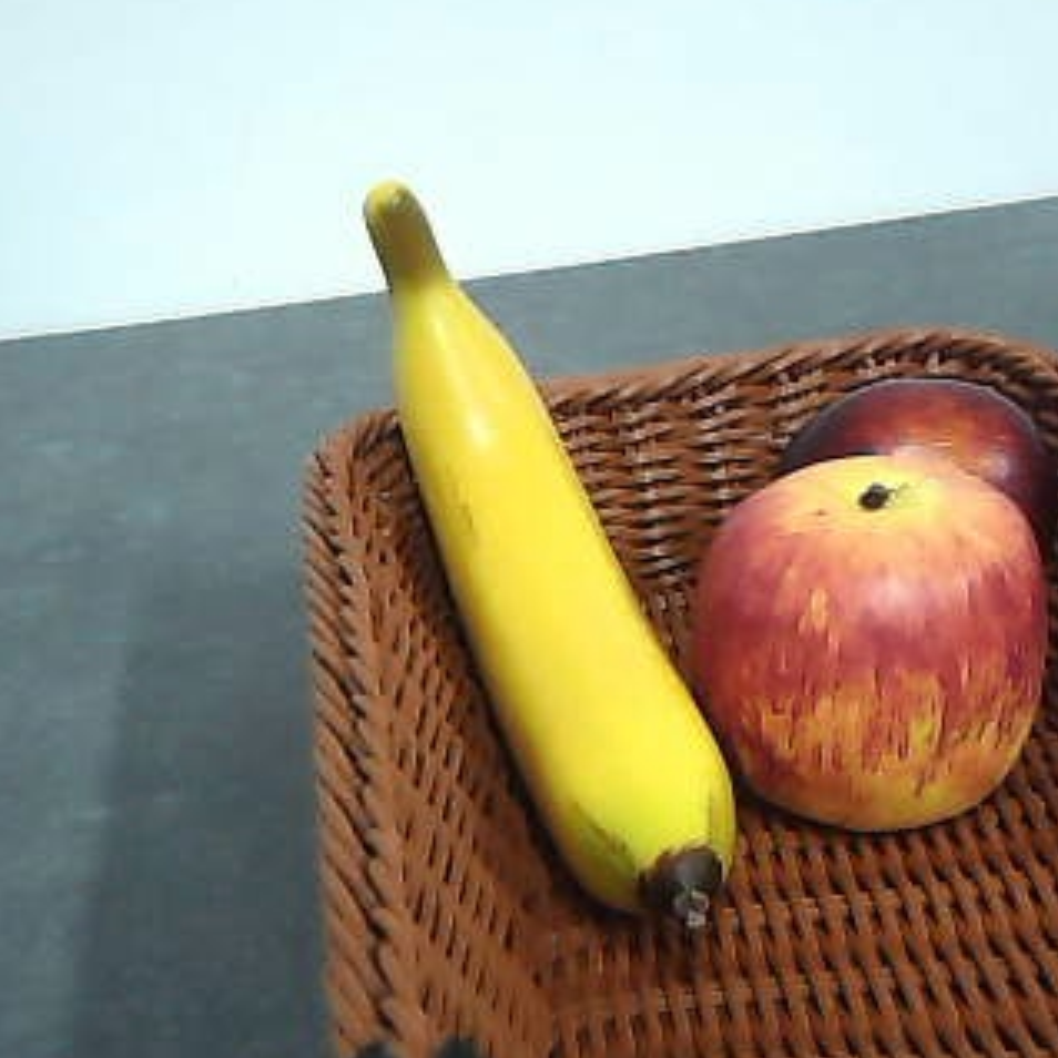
1. After a horizontal flip of the image, would the red apple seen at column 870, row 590 sit on the left side of the yellow banana? Format: JSON
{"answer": "yes"}
2. A point further along the ray from the yellow banana past the red apple lies on which side of the red apple, left or right? Format: JSON
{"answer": "right"}
